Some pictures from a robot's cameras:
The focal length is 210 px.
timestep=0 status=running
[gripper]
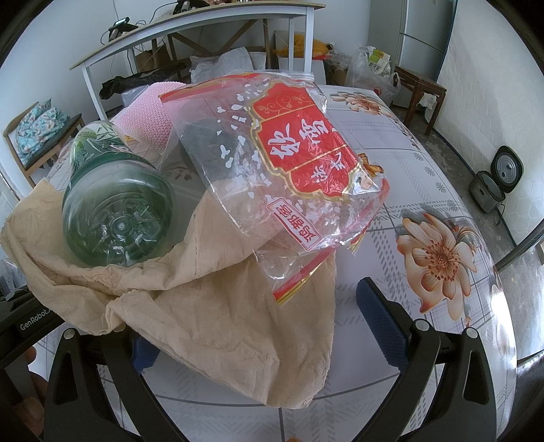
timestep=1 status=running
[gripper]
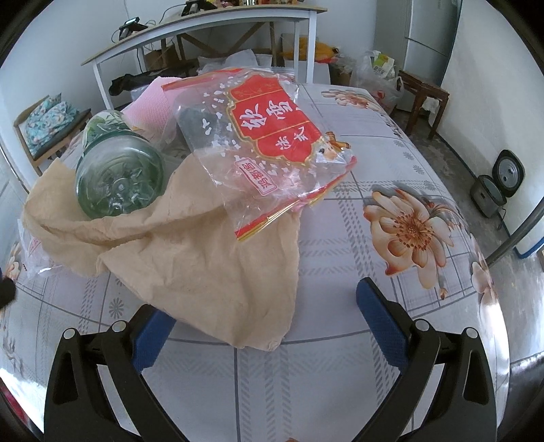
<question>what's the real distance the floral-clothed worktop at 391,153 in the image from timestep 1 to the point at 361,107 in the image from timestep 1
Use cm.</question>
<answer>13.8 cm</answer>
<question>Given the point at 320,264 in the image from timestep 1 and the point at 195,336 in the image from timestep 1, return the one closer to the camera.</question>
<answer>the point at 195,336 in the image from timestep 1</answer>
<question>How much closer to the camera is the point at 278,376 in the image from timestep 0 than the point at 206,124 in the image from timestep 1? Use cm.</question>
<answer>3.6 cm</answer>
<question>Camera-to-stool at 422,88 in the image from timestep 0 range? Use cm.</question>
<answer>89.8 cm</answer>
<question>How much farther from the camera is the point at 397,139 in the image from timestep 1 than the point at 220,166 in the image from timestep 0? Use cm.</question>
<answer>12.6 cm</answer>
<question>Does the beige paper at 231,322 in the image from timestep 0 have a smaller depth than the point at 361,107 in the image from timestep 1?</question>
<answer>yes</answer>
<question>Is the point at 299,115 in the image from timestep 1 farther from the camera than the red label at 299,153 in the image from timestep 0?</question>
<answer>yes</answer>
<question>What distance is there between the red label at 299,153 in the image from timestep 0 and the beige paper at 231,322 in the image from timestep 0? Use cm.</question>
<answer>9.8 cm</answer>
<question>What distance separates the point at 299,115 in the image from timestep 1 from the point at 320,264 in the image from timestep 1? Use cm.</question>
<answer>10.8 cm</answer>
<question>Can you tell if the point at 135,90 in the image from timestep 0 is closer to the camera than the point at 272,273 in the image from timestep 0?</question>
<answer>no</answer>
